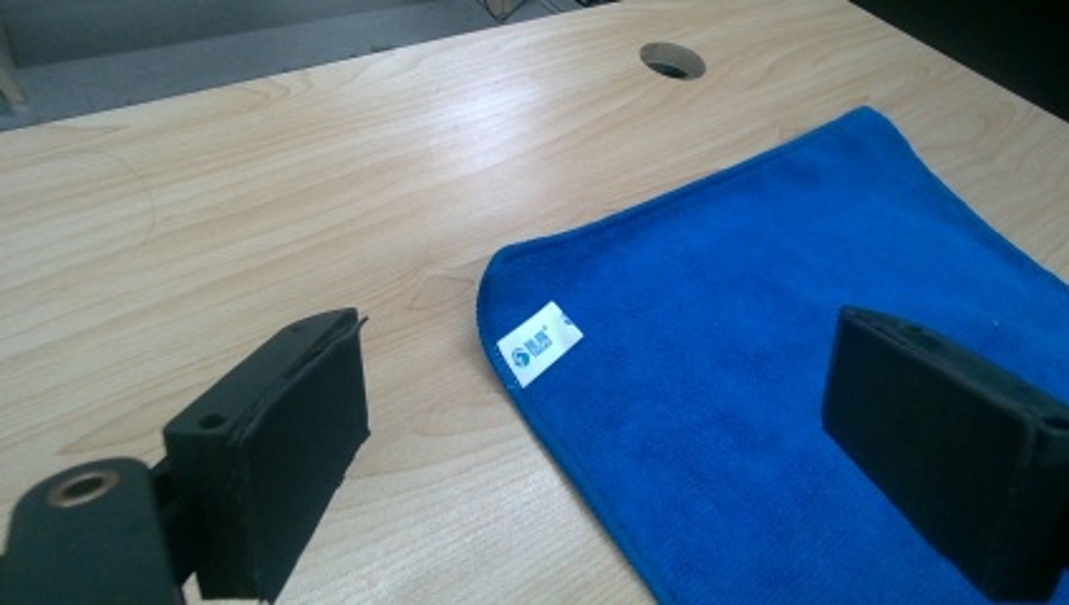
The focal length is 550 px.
Prompt: if the fingers only open to 4.6 cm, is the small white tag too wide for them? (yes/no)
Response: No.

Prompt: The spot occupied by the blue cloth @ <702, 283> is where the small white tag @ <540, 341> needs to end up; what move in the camera's left/right, up/down and forward/back directions gets it there? Give it in cm. A rough figure will do.
Response: Right by 8 cm / up by 3 cm / forward by 3 cm.

